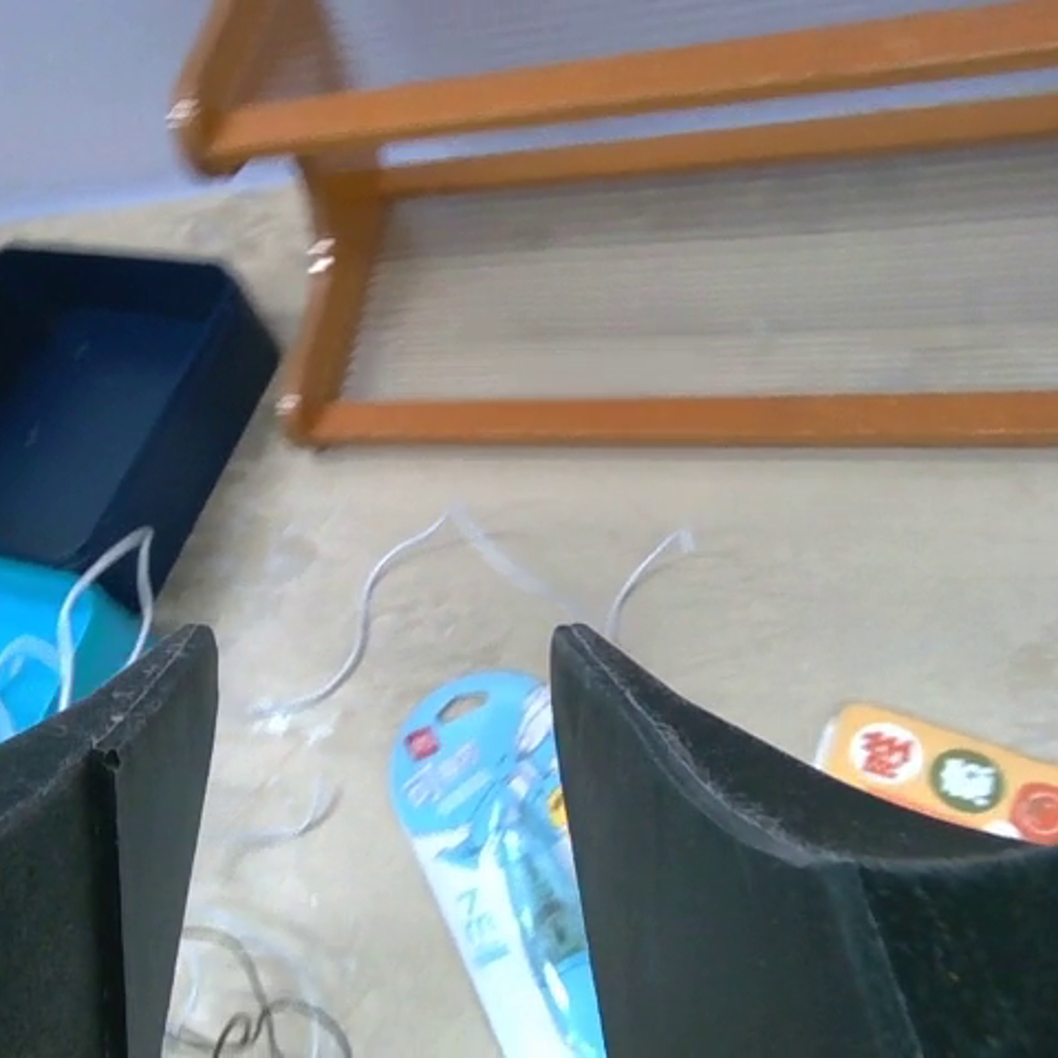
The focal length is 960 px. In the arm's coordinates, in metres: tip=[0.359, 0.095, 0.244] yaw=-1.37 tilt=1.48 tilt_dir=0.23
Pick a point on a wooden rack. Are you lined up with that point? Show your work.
Wooden rack: at (254, 111)
Spot straight below the gripper: (591, 933)
Gap right in the image ~ -0.072 m
Gap up in the image ~ 0.271 m
Image right, in the arm's axes = (cos(yaw), sin(yaw)) = (cos(-1.37), sin(-1.37)) = (0.199, -0.980)
Image up, in the arm's axes = (-sin(yaw), cos(yaw)) = (0.980, 0.199)
Move = gap right * image right + gap up * image up = -0.072 * (0.199, -0.980) + 0.271 * (0.980, 0.199) = (0.251, 0.124) m
New position = tip + move = (0.359, 0.095) + (0.251, 0.124) = (0.610, 0.219) m
Length of the move = sqrt(0.251**2 + 0.124**2) = 0.280 m
Lined up (within 0.02 m)? 0.280 >= 0.02, so no
